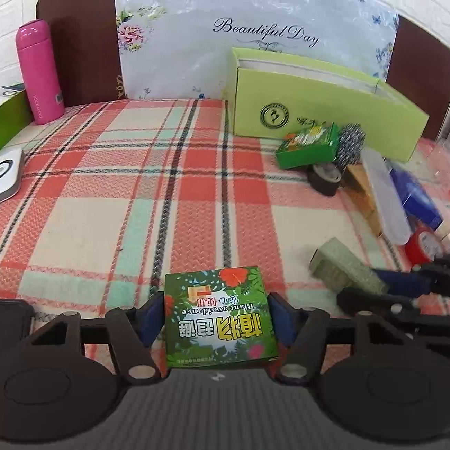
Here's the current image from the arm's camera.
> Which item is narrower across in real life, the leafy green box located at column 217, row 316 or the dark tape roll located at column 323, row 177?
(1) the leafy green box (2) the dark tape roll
(2)
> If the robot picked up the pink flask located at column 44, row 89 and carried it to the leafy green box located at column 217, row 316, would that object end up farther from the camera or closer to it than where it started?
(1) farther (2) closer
(2)
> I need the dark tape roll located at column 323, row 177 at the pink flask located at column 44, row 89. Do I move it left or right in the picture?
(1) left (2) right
(1)
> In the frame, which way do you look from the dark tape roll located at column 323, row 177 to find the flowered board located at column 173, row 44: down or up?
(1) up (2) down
(1)
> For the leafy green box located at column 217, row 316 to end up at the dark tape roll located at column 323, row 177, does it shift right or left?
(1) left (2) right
(2)
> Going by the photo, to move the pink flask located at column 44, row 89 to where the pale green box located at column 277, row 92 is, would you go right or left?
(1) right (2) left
(1)
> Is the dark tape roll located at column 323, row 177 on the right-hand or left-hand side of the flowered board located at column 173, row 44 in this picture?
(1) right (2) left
(1)
